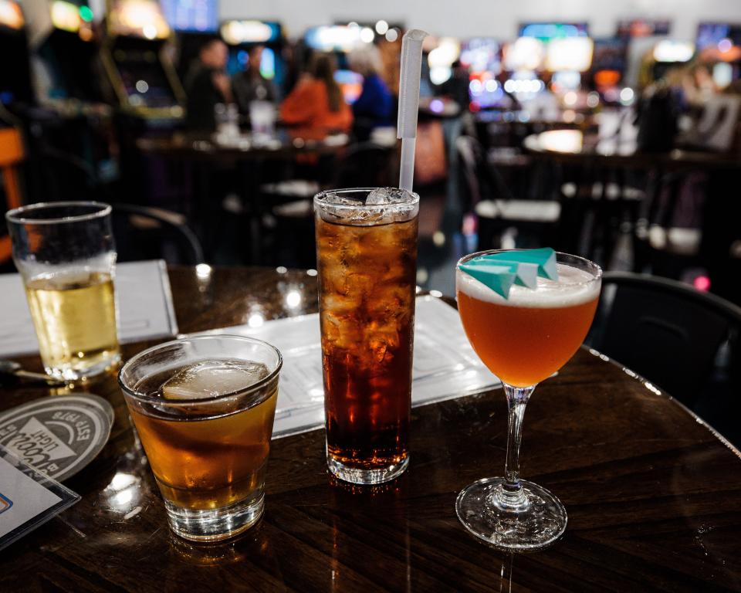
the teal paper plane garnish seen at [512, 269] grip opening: 2.5 centimeters
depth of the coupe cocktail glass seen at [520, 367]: 49.9 centimeters
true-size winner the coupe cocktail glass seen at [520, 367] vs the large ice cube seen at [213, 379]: the coupe cocktail glass
